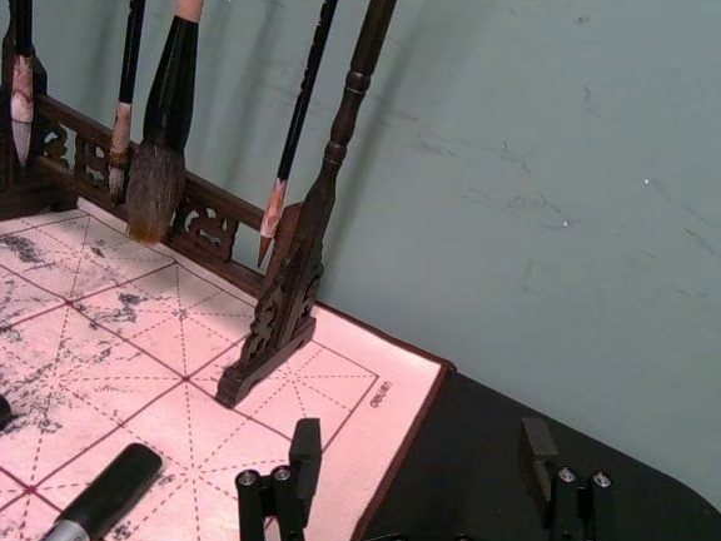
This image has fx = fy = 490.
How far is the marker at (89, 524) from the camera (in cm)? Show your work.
Real size ≈ 2.0 cm
Endpoints: (69, 504), (101, 536)
Size in pixels = √((101 - 69)² + (536 - 504)²) = 45 px
Distance from the camera = focal length · real size / size in pixels = 490 · 2.0 / 45 = 21.8 cm
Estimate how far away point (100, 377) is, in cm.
29.6
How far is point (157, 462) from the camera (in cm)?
24.7
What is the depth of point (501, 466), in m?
0.344
